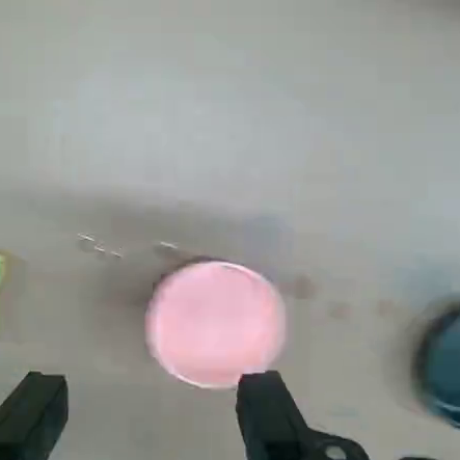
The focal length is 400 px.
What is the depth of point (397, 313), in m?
0.471
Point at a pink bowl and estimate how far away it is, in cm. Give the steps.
Location: (215, 321)
Edges: (145, 324), (283, 324)
Size in the image = 283 - 145 = 138 px
Actual size: about 15.3 cm
Distance from the camera = focal length * actual size / size in the image = 400 * 15.3 / 138 = 44.3 cm
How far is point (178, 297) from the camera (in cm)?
42.7
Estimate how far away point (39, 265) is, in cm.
44.1
